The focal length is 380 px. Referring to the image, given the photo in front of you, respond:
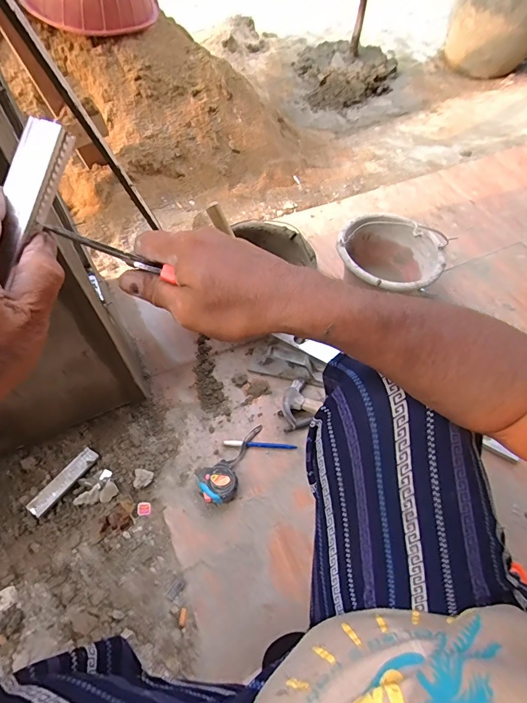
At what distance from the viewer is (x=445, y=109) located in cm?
191.0

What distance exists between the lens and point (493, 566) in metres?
0.35

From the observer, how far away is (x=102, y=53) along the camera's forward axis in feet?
3.81

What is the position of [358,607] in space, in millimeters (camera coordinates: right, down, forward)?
(94, 254, 378)

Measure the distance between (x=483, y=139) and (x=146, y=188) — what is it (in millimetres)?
1378

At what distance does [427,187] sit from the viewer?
1.30 m

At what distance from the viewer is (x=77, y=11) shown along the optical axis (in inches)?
43.38

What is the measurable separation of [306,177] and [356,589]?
4.409 feet

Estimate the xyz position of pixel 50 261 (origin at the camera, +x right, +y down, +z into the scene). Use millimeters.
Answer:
(-139, -59, 249)

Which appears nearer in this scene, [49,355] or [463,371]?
[463,371]

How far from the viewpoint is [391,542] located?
0.35m

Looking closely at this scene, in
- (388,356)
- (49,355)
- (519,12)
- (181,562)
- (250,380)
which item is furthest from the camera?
(519,12)

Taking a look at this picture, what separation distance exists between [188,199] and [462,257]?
85.4 centimetres

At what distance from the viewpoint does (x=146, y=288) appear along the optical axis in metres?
0.30

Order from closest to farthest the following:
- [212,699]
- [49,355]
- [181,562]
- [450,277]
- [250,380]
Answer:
1. [212,699]
2. [49,355]
3. [181,562]
4. [250,380]
5. [450,277]

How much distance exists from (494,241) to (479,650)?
1.23 meters

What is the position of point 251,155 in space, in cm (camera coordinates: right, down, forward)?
(-4.3, -68.1, 132.8)

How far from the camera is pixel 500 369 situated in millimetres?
291

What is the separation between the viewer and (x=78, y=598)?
59.9 cm

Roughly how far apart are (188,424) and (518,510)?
668 millimetres

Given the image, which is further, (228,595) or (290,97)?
(290,97)

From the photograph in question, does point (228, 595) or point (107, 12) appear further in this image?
point (107, 12)

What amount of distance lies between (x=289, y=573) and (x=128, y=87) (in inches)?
54.87
